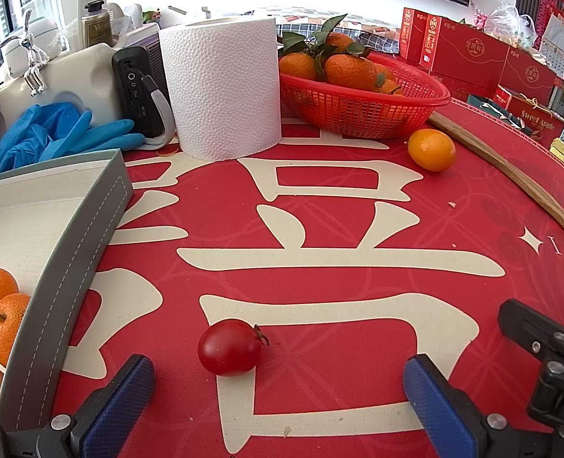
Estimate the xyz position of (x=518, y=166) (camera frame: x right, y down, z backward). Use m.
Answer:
(0.254, -0.080, -0.243)

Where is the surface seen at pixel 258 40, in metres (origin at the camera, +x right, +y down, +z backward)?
(-0.014, -0.120, -0.160)

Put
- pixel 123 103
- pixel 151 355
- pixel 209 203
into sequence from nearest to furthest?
pixel 151 355
pixel 209 203
pixel 123 103

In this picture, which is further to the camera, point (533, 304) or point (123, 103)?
point (123, 103)

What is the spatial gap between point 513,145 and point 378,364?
13.74 inches

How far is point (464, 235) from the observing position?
0.531 feet

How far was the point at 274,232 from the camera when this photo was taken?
0.518 ft

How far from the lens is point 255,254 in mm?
147

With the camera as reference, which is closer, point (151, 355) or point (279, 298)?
point (151, 355)

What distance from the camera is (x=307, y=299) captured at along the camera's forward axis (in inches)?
5.10

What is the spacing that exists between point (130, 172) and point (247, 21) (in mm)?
135

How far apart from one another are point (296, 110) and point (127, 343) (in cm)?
21.2

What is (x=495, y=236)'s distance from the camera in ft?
0.54

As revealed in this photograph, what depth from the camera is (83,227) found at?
0.408 feet

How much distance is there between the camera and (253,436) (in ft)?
0.29

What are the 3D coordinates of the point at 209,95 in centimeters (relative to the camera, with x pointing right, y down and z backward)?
(-4.6, -8.7, -17.4)

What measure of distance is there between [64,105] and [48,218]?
108mm

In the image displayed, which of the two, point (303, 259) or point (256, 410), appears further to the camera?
point (303, 259)

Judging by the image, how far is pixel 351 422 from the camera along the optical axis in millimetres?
92

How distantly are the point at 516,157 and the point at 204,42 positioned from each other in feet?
1.09

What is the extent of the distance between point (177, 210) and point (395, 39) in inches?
63.43

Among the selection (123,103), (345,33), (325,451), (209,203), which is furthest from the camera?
(345,33)

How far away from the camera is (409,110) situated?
19.6 centimetres
